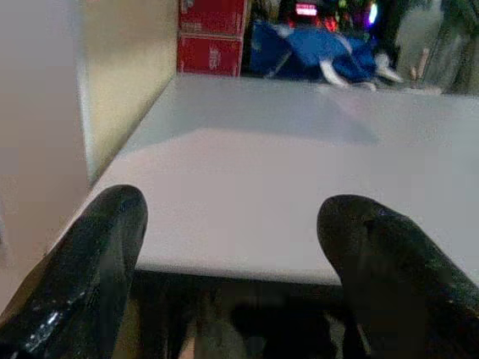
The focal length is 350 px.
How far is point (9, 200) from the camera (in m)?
0.344
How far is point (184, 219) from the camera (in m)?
0.253
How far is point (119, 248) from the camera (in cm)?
7.9
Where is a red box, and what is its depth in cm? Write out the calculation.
Location: (212, 9)
Endpoints: (180, 8), (245, 11)
Size in pixels = sqrt((245 - 180)^2 + (11 - 8)^2) = 65 px
Real size: about 14.8 cm
Distance from the camera = focal length * real size / size in pixels = 350 * 14.8 / 65 = 79.7 cm
